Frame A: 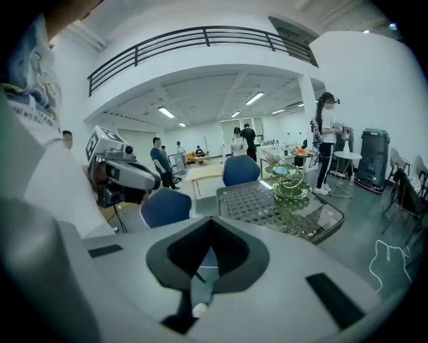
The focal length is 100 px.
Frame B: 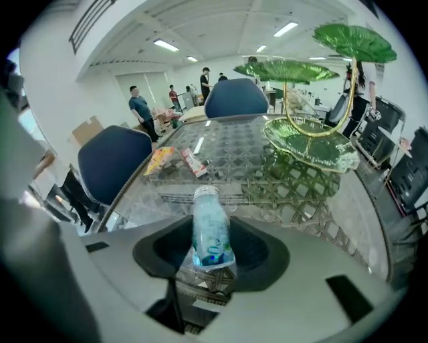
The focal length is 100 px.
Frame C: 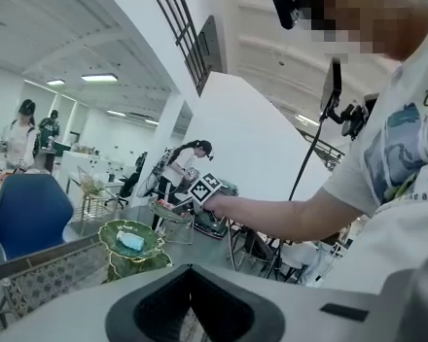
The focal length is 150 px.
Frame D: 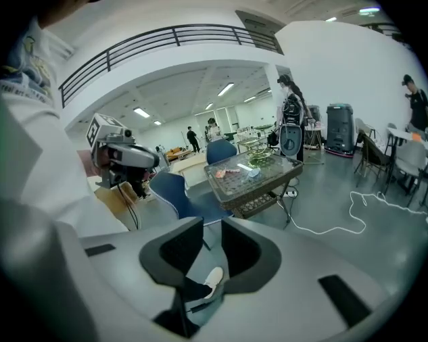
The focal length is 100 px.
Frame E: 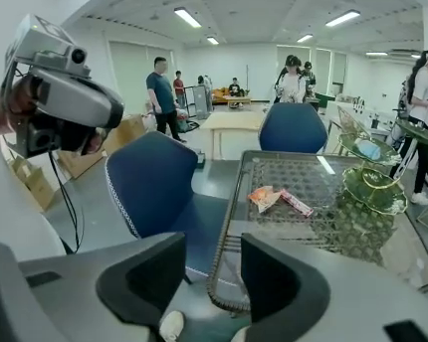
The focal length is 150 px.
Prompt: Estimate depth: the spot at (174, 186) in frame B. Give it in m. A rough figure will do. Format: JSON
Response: {"value_m": 0.2}

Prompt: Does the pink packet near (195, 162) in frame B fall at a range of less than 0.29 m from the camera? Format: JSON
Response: {"value": true}

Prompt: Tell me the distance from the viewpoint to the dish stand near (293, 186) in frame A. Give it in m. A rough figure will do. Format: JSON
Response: {"value_m": 0.5}

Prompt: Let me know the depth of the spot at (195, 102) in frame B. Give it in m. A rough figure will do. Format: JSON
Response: {"value_m": 3.9}

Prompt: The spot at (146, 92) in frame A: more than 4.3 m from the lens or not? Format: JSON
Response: {"value": false}

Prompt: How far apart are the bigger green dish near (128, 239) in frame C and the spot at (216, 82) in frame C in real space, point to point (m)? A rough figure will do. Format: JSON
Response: {"value_m": 4.0}

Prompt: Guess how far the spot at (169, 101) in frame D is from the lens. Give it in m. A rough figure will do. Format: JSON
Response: {"value_m": 3.4}

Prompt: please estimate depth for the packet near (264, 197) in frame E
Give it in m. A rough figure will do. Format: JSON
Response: {"value_m": 0.4}

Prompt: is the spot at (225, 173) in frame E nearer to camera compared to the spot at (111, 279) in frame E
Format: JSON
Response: {"value": false}

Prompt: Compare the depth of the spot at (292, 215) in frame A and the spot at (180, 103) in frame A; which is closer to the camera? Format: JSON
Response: {"value": "spot at (292, 215) in frame A"}

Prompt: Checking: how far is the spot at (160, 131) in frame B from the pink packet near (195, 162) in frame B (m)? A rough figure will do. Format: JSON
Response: {"value_m": 4.2}

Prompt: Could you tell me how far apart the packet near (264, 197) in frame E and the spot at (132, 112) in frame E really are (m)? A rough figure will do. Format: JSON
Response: {"value_m": 4.1}

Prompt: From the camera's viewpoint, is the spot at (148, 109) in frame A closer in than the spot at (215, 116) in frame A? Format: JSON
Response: {"value": true}

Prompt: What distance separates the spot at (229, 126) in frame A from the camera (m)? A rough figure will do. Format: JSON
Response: {"value_m": 5.3}

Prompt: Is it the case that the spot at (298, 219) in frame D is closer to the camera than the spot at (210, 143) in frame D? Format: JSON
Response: {"value": true}

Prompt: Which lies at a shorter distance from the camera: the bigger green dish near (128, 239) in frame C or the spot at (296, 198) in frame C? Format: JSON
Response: {"value": "bigger green dish near (128, 239) in frame C"}

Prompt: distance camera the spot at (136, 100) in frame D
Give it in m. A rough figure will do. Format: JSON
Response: {"value_m": 2.2}

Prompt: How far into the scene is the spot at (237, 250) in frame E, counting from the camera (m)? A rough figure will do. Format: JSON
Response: {"value_m": 0.3}

